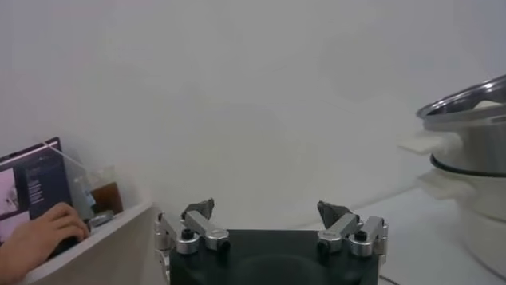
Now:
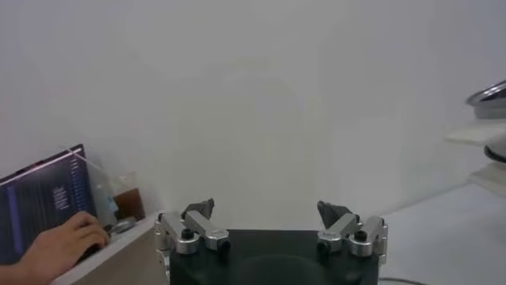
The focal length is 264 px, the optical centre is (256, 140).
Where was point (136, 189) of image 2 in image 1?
[114, 183]
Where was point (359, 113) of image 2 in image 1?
[331, 116]
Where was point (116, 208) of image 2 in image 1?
[94, 202]
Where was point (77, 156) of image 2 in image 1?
[52, 150]
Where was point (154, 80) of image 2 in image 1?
[134, 76]
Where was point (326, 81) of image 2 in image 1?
[301, 84]
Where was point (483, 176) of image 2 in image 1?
[425, 180]
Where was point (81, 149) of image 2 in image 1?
[57, 142]
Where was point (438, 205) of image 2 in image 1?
[398, 203]
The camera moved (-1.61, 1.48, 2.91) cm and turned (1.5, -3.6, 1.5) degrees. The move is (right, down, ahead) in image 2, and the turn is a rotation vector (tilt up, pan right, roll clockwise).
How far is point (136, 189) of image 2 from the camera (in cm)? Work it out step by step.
Match in image 1: (114, 183)
Lens distortion: small
With the camera's turn undone = (114, 183) rotated by (-1.5, 3.6, -1.5) degrees = (135, 192)
Shift in y = 192 - 189 = 3 px, too small to triangulate
Estimated depth ≈ 70.9 cm
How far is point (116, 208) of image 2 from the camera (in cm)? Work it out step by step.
Match in image 1: (94, 202)
Lens distortion: small
With the camera's turn undone = (94, 202) rotated by (-1.5, 3.6, -1.5) degrees = (117, 211)
Shift in y = 211 - 208 = 3 px, too small to triangulate
Estimated depth ≈ 67.3 cm
